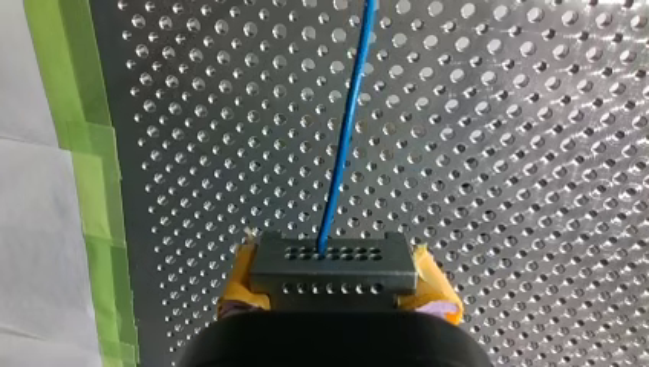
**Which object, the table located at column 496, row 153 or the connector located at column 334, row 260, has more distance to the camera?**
The table.

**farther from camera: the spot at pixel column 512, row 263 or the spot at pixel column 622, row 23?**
The spot at pixel column 512, row 263.

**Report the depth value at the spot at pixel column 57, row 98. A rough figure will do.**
356 mm.

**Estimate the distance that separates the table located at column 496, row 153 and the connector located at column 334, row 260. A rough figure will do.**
242 mm.

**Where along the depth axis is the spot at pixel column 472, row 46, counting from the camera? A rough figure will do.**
295 mm.

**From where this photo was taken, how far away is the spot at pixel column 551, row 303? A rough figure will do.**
372 mm.

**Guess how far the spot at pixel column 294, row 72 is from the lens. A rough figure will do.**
319 mm.

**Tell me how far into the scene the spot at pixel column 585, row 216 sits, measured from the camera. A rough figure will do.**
336 mm.

